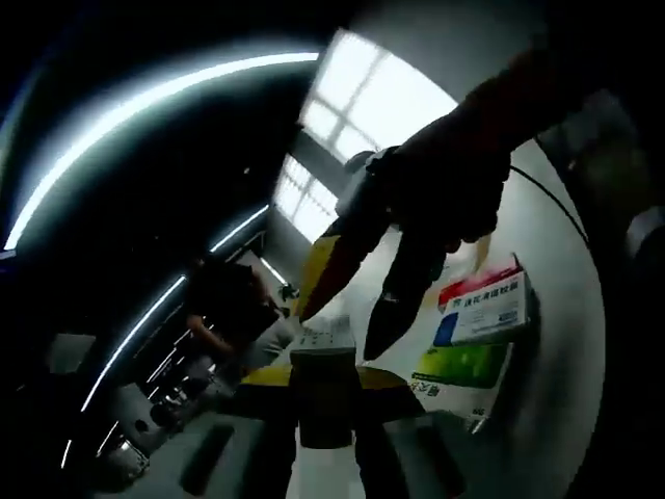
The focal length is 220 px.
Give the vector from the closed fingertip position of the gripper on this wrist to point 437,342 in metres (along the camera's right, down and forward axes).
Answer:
(0.136, 0.047, 0.109)

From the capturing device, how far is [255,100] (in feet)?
6.755

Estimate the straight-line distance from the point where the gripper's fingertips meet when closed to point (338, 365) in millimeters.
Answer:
34

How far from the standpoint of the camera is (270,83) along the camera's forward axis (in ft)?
6.465

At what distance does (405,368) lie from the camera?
28.6 cm

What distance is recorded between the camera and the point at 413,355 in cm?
29.8

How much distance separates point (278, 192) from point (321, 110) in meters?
2.133

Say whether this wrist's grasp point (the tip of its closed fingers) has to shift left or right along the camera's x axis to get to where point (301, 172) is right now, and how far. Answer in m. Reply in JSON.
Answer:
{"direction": "left", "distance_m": 0.455}

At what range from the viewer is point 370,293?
2.391 ft

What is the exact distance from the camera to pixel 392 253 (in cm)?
91.0

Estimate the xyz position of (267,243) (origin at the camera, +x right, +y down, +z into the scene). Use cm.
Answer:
(-170.8, -53.2, 588.3)

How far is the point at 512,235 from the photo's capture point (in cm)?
28.3

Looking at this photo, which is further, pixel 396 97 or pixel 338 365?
pixel 396 97

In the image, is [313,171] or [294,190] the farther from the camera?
[294,190]

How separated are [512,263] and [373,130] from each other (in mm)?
2492

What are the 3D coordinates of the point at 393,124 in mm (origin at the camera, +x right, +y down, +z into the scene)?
(692, -1503, 1957)

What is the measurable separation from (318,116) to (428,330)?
2.977 m

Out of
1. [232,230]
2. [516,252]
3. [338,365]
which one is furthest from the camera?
[232,230]

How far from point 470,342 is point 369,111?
256.9 centimetres

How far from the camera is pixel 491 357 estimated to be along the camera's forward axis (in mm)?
147

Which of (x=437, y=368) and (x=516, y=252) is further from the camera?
(x=516, y=252)

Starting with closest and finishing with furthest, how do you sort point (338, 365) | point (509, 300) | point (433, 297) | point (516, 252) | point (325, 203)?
point (338, 365), point (509, 300), point (516, 252), point (433, 297), point (325, 203)

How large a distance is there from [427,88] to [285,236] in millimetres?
4333

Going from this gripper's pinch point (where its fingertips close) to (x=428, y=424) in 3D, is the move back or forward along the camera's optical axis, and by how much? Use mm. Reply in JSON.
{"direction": "back", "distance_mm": 76}

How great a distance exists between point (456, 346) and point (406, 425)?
0.652 feet

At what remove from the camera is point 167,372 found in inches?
112.57

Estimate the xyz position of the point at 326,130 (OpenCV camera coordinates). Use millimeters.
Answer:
(-35, -1772, 2551)
